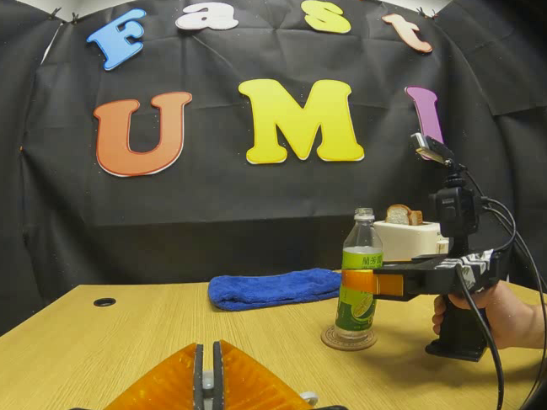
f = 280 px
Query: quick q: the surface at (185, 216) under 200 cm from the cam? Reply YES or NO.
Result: YES
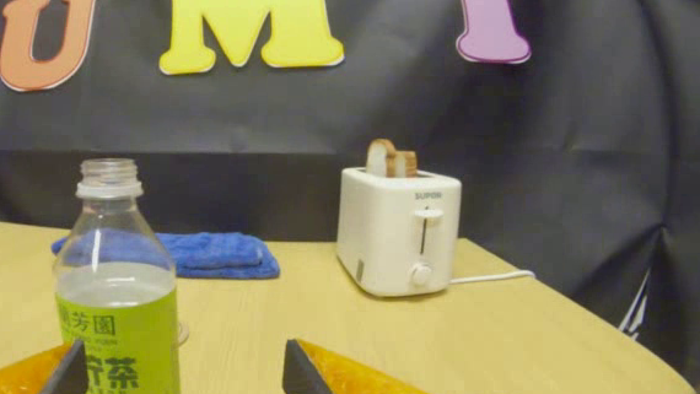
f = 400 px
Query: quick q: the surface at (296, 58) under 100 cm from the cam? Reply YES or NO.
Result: YES
